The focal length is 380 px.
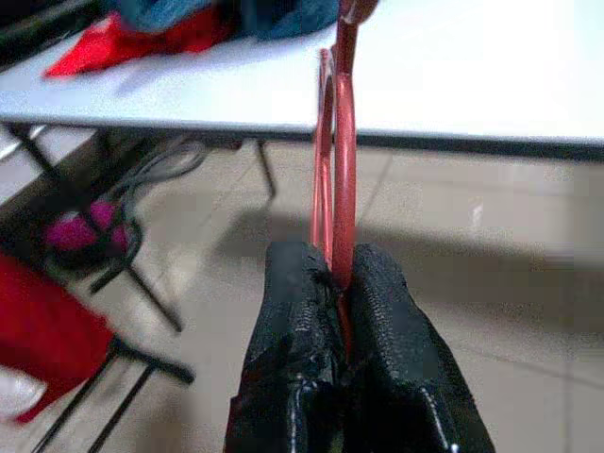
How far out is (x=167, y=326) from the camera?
106.9 centimetres

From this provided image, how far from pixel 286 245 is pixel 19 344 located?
0.749m

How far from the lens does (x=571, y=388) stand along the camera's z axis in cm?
74.4

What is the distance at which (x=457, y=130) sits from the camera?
230 millimetres

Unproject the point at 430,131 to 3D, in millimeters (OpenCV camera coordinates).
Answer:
(80, -56, 237)

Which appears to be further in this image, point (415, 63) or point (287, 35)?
point (287, 35)

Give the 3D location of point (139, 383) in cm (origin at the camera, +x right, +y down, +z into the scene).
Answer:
(-40.3, 39.9, 95.3)

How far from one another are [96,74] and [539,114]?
51.7 centimetres

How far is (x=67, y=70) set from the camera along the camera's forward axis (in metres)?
0.534

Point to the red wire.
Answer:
(343, 142)

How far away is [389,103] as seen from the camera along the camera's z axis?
0.269 metres

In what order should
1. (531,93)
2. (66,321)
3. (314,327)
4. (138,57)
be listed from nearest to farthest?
(314,327)
(531,93)
(138,57)
(66,321)

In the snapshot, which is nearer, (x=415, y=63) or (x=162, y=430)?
(x=415, y=63)

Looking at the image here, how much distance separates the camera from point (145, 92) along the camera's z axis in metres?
0.411

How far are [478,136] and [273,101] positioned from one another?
16.6cm

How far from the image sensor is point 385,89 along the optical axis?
0.931 feet

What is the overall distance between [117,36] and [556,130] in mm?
529

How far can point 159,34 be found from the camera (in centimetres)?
48.9
